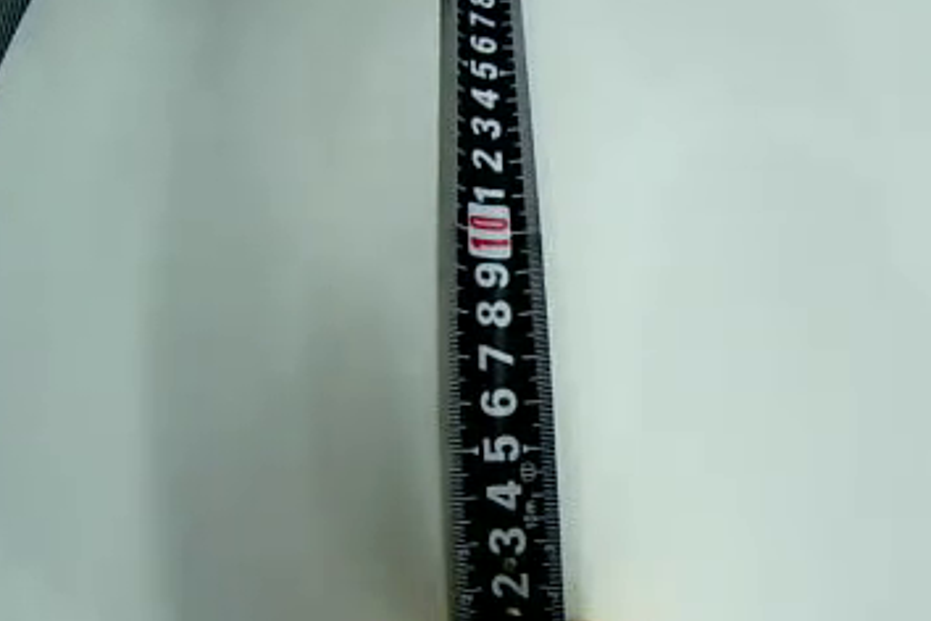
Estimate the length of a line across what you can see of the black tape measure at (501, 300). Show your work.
Physical span ≈ 2.1 cm
Edge pixels: (451, 303), (543, 299)
Apparent span = √((543 − 451)² + (303 − 299)²) = 92 px
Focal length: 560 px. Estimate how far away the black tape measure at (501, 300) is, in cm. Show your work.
Depth = focal length × physical span ÷ apparent span = 560 × 2.1 ÷ 92 = 12.8 cm
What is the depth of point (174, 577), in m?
0.124
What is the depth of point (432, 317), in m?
0.134
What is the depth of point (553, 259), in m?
0.136
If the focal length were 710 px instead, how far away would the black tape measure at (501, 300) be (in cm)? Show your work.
Depth = focal length × physical span ÷ apparent span = 710 × 2.1 ÷ 92 = 16.2 cm
